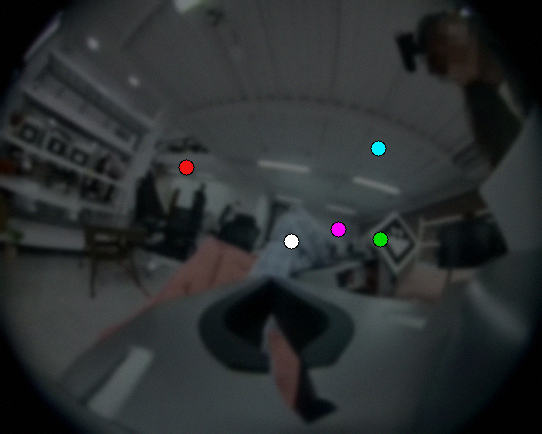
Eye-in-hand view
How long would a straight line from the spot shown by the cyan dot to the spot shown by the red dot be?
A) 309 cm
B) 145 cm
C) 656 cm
C
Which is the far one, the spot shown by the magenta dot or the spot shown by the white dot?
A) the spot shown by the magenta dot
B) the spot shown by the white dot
A
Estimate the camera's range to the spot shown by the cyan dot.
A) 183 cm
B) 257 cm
A
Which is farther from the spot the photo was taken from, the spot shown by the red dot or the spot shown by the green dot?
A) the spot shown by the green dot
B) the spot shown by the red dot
B
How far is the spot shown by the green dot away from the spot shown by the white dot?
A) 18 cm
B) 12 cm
B
